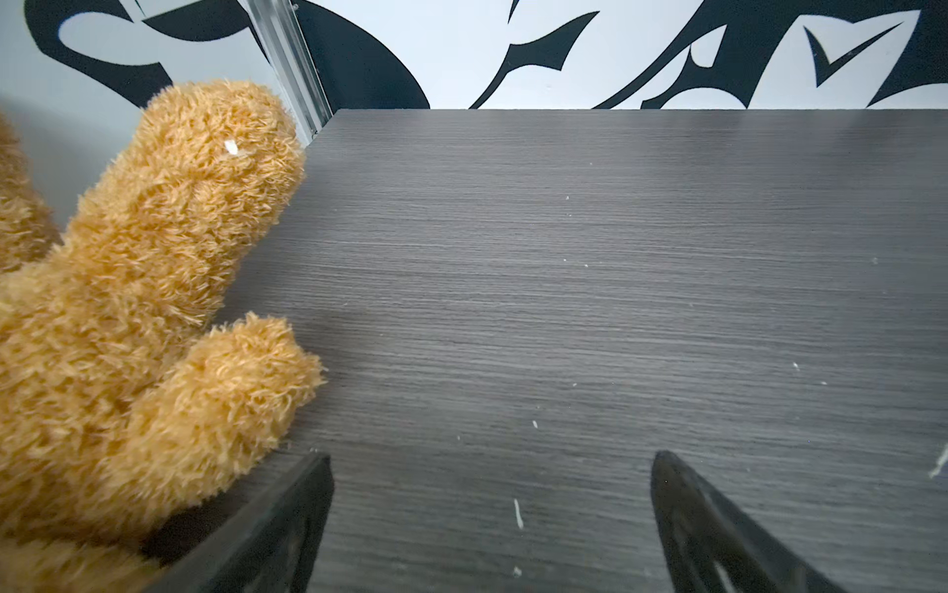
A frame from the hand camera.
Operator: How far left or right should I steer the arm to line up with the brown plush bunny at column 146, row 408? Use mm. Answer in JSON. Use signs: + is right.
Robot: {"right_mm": -118}
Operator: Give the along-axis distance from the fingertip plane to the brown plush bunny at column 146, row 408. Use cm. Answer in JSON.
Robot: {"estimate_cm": 2.3}
